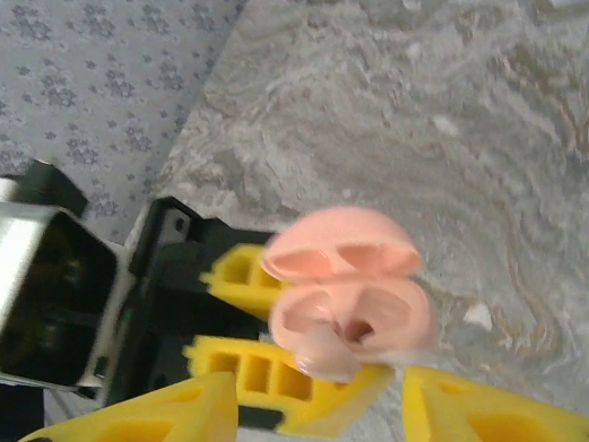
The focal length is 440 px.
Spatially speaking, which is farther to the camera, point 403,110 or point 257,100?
point 257,100

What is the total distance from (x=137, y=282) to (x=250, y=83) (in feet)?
1.689

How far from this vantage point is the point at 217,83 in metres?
0.692

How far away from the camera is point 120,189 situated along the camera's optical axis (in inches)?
28.06

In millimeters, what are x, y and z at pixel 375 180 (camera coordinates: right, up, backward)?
(80, 40, -430)

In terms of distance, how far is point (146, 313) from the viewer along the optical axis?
16.1 centimetres

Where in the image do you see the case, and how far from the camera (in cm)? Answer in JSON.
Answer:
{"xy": [387, 311], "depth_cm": 12.2}

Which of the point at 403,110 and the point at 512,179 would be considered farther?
the point at 403,110

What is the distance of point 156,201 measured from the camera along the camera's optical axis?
7.62 inches

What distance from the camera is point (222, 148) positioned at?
0.613m

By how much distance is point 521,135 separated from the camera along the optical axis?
355mm

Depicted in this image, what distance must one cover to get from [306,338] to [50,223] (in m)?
0.073

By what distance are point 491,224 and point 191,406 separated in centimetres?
32.1

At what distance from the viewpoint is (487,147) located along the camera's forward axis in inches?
14.57

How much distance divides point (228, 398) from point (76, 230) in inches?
2.74

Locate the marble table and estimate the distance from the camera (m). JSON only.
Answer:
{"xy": [539, 178], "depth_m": 0.333}

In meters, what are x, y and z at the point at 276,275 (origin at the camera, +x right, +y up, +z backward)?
(-0.005, -0.016, -0.133)

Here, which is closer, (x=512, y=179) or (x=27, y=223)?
(x=27, y=223)

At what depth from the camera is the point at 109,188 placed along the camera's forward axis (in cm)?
70.0
